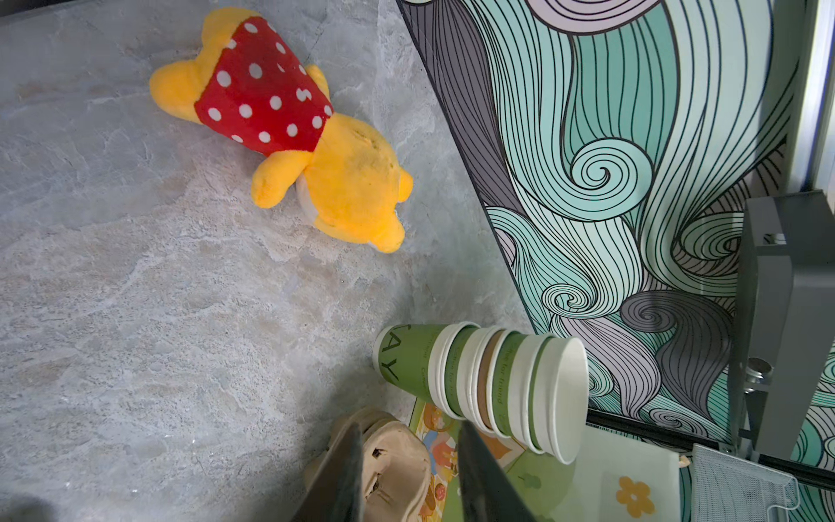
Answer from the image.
1. On a round trip from its current spot to the green cup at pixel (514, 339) and back, does the gripper's outbound leg head left in the camera view?
[A] no
[B] yes
[A] no
2. From the camera's view, which side of the gripper, left or right, is opposite the side the green cup is on?
[A] left
[B] right
[A] left
3. Cropping in from just one edge, from which edge, top or bottom, would the brown cup carrier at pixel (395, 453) survive longer than the green cup?
[A] bottom
[B] top
[B] top
